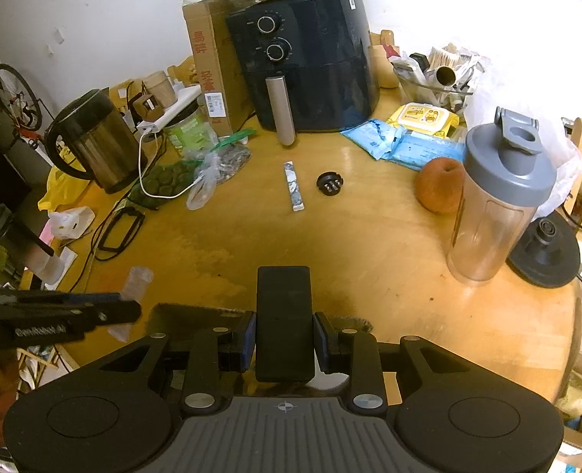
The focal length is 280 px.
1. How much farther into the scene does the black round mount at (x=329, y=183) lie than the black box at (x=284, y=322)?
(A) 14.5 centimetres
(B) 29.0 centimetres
B
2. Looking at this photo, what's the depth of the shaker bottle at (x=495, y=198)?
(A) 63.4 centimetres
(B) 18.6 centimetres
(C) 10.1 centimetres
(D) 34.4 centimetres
B
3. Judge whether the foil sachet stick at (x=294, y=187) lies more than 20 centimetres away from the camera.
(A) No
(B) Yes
B
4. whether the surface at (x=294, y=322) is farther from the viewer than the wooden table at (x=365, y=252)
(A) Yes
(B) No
B
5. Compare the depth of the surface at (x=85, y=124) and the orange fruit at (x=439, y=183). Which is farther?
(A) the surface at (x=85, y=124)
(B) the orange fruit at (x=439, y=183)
A
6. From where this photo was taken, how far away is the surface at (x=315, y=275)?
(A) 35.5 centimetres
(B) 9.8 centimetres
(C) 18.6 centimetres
A
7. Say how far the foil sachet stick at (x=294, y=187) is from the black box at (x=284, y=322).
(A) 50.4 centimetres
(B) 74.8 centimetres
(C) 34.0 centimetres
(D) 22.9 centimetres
C
